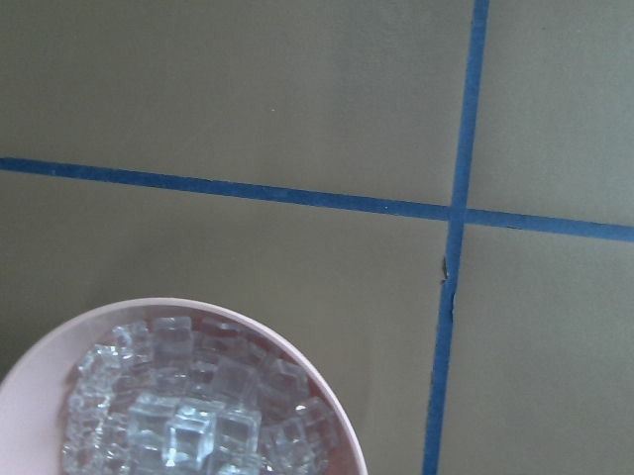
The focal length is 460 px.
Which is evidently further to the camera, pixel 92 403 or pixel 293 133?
pixel 293 133

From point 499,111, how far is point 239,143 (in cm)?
18.0

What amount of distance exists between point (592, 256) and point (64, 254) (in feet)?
1.201

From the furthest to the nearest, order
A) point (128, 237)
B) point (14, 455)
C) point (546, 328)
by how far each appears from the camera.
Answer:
point (128, 237) > point (546, 328) > point (14, 455)

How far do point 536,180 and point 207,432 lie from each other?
0.855 ft

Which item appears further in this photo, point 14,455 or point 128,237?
point 128,237

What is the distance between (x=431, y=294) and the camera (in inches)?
12.13

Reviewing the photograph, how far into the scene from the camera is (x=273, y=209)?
32.1 centimetres

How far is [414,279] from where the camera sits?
31.0 centimetres

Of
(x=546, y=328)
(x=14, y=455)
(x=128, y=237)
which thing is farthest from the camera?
(x=128, y=237)

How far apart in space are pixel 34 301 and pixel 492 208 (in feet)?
1.090

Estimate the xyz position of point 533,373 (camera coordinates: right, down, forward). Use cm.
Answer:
(14.1, 9.0, 30.0)

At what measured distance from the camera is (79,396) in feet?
0.897

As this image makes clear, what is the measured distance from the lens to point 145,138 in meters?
0.331

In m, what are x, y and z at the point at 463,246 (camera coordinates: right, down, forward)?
(0.097, 0.007, 0.308)

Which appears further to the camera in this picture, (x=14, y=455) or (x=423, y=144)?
(x=423, y=144)

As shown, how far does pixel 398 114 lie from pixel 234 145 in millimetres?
117

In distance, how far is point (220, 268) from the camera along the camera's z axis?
0.322 m

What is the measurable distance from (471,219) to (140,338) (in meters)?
0.221

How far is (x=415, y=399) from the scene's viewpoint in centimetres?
30.6

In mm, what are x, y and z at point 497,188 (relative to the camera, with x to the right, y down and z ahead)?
(120, -32, 307)

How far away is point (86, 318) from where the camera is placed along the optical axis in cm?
22.8

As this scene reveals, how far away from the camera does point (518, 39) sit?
310 mm
